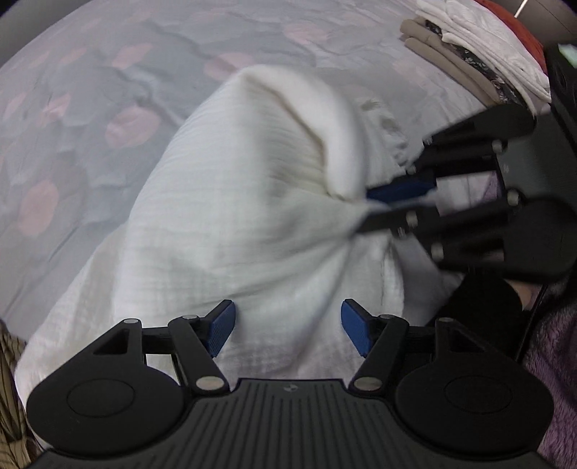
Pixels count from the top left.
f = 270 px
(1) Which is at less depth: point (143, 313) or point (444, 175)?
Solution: point (143, 313)
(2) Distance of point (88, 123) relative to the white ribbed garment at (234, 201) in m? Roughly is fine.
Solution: 0.26 m
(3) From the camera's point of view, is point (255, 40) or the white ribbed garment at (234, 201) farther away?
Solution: point (255, 40)
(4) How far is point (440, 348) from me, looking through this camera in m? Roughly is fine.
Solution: 0.07 m
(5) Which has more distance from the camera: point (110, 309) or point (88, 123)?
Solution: point (88, 123)
